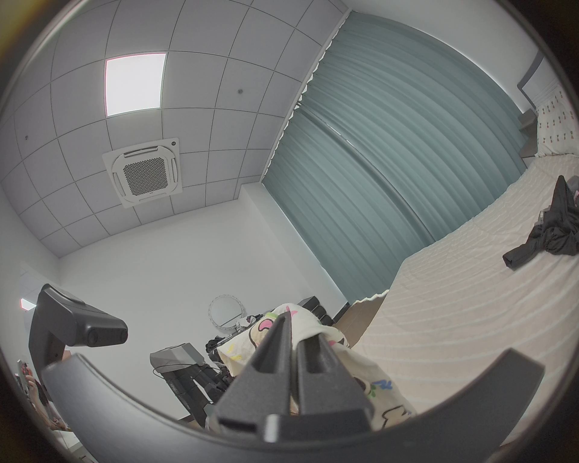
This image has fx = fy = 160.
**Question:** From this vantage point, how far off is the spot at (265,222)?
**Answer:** 267 cm or so.

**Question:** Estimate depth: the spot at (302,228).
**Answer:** I'd say 270 cm.

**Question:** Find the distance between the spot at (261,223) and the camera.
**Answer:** I'd say 275 cm.

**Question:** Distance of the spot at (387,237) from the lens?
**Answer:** 167 cm, roughly.

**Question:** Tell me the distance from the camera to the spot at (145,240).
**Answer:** I'd say 193 cm.

